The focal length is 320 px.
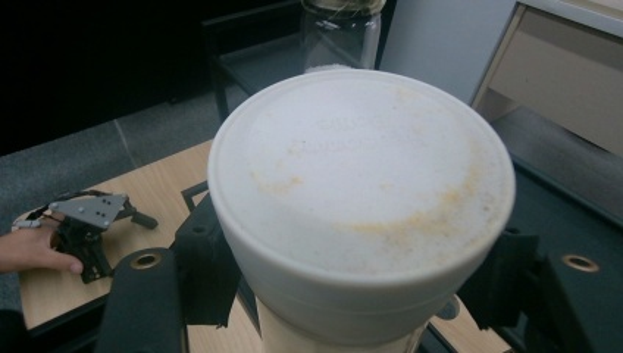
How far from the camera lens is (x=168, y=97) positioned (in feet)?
4.779

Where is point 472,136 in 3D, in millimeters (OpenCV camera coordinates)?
(36, -9, 70)

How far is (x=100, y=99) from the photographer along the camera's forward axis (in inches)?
49.68

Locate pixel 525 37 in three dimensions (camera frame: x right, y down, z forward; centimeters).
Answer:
(85.5, -55.7, 125.8)

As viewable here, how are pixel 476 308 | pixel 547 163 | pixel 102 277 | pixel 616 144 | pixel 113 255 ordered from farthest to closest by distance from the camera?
pixel 547 163
pixel 616 144
pixel 113 255
pixel 102 277
pixel 476 308

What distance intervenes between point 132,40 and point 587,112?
5.804 ft

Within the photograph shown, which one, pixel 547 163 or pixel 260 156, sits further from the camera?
pixel 547 163

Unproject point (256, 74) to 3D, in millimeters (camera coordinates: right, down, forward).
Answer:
(-50, -96, 296)

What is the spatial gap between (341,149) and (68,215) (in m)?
0.449

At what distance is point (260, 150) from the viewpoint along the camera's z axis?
6.8 centimetres

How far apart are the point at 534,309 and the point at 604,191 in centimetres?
190.9

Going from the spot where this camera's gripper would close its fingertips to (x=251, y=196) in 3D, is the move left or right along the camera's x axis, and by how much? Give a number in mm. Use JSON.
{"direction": "left", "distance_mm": 20}

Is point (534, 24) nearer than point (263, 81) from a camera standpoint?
No

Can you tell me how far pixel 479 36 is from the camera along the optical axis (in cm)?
135.2

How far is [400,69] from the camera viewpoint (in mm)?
1745

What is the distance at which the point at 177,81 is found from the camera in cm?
142.8

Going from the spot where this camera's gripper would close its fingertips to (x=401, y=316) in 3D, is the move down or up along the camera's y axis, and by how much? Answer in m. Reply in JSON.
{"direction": "down", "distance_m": 0.018}

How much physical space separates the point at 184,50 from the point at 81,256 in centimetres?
115.6

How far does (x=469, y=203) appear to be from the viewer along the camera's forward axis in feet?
0.193

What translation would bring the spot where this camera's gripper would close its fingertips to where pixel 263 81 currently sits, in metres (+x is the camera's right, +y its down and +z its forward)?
(-0.051, -0.095, 0.175)

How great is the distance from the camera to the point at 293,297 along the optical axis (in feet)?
0.189

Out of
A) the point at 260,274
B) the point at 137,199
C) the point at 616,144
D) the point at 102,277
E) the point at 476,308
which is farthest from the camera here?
the point at 616,144

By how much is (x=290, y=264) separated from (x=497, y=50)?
161.7cm

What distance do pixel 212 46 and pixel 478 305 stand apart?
30.2 cm

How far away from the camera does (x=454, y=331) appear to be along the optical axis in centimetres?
44.5

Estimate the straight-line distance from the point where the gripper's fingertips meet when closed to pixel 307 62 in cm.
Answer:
14.2

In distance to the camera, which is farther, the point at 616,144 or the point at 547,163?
the point at 547,163
